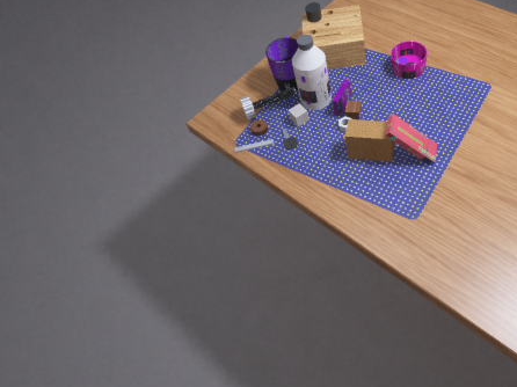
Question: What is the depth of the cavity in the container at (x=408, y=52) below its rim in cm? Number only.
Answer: 3.4

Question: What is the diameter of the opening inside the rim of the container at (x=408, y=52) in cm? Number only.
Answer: 7.0

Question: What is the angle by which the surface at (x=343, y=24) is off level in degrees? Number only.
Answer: 0

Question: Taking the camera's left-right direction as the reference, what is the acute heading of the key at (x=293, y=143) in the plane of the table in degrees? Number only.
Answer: 74

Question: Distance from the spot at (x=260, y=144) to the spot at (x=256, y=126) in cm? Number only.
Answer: 4.5

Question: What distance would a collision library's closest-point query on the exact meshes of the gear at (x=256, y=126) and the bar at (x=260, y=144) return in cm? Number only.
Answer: 1.9

